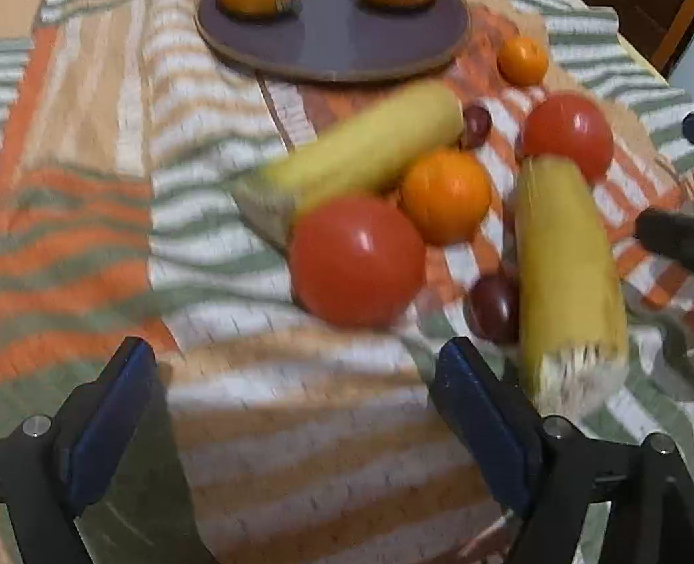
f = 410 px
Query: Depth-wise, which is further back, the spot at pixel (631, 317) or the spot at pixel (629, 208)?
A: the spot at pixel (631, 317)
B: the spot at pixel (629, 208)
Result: B
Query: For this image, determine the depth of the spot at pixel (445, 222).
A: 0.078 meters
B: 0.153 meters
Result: B
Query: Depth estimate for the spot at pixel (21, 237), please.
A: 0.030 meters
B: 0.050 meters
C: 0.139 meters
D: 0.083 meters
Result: C
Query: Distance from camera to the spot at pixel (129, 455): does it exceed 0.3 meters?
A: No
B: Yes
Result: A
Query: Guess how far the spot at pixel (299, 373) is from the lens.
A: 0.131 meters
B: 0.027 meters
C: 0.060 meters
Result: A
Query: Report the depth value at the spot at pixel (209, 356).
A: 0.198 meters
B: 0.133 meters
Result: B
